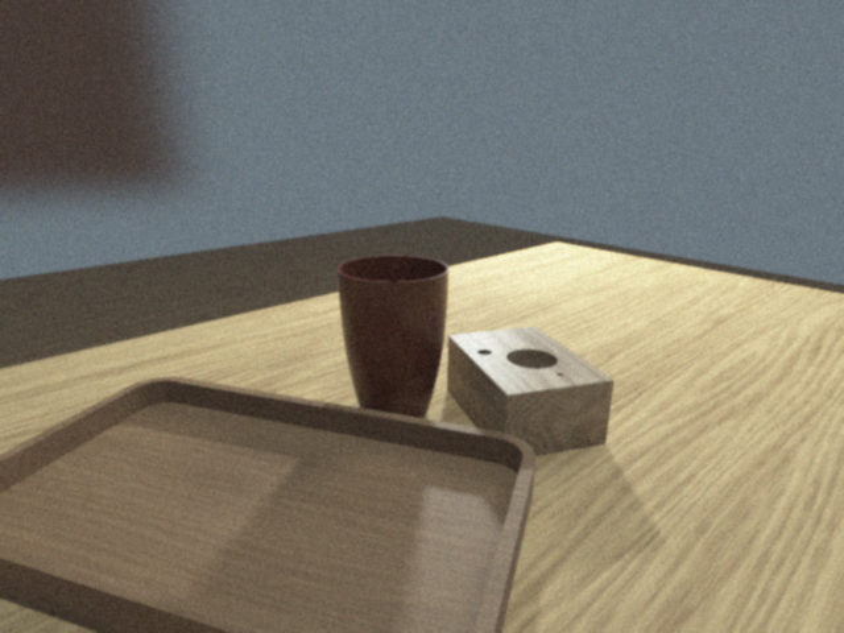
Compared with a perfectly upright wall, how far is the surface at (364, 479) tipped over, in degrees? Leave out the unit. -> 90
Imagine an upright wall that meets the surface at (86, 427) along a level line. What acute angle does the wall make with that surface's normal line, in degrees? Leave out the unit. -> 90
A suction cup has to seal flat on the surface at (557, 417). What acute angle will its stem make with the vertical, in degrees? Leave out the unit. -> 90
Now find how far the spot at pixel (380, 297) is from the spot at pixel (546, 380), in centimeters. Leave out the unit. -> 10.8
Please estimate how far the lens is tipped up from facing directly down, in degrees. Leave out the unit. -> 71
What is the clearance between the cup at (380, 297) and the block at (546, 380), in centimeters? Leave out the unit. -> 1.2
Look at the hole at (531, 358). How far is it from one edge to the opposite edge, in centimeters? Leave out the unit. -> 3.2
